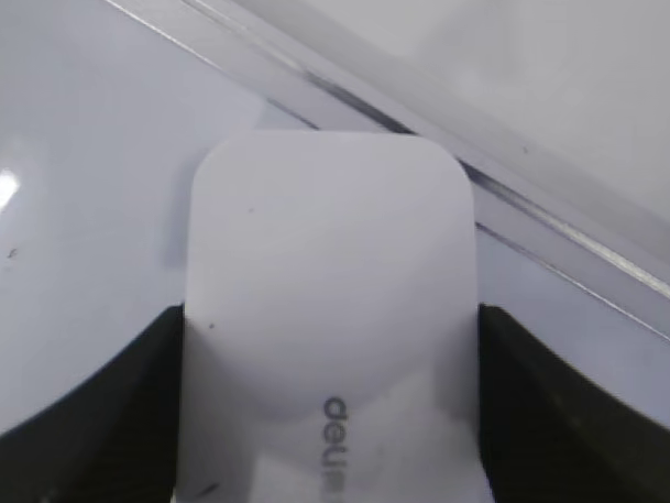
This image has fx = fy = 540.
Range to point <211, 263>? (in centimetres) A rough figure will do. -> Roughly 11 cm.
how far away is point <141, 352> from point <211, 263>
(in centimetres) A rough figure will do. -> Roughly 2 cm.
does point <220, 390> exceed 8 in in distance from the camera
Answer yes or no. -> No.
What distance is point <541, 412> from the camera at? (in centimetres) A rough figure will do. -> Roughly 8 cm.
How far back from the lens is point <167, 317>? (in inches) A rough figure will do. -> Roughly 4 in.
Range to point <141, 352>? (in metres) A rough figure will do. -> Roughly 0.09 m.
